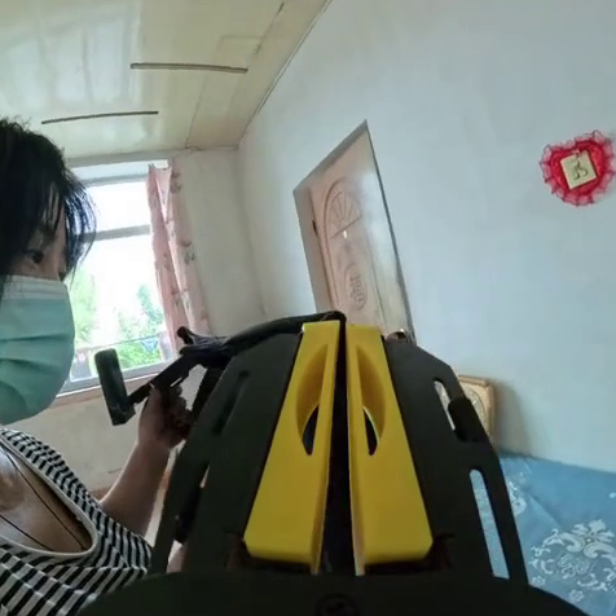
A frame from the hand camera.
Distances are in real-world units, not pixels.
Between the spot at pixel [572, 514] and the spot at pixel [299, 299], the distance is two hundred eighty-five centimetres.
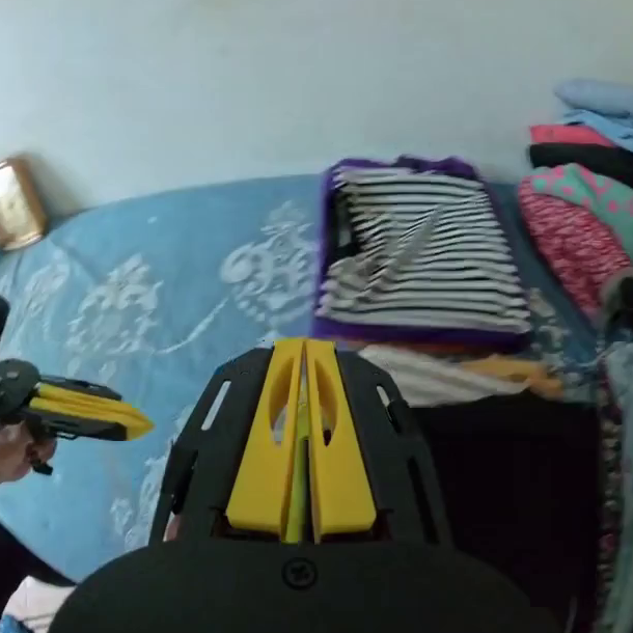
Between the spot at pixel [197, 260] and the spot at pixel [441, 240], the distance is fifty-four centimetres.
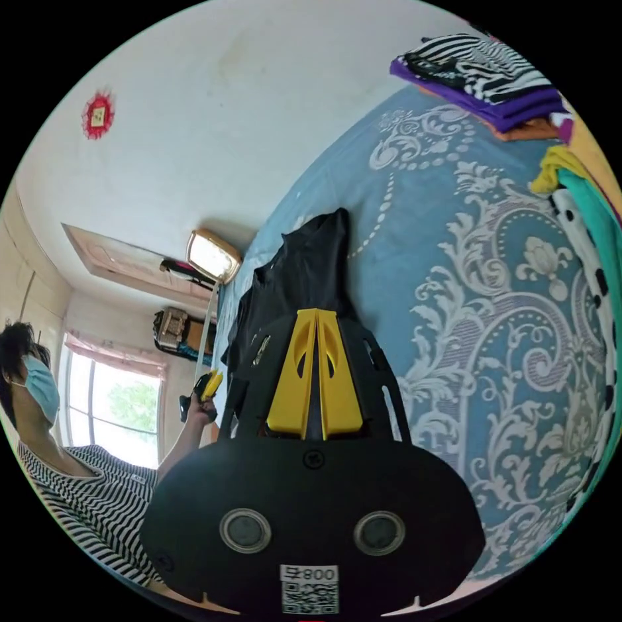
Between the spot at pixel [420, 257] and the spot at pixel [160, 256], the distance is one hundred ninety centimetres.
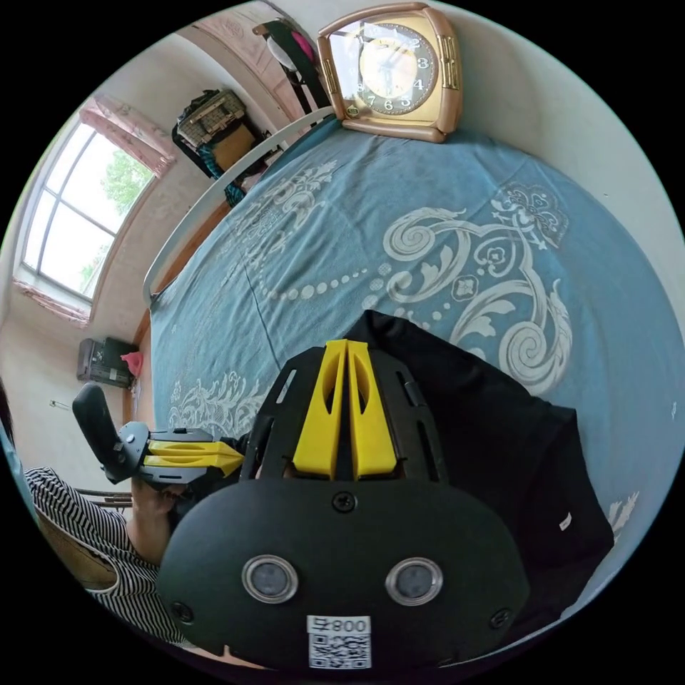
Between the spot at pixel [165, 332] and the spot at pixel [404, 268], the distance is seventy-one centimetres.
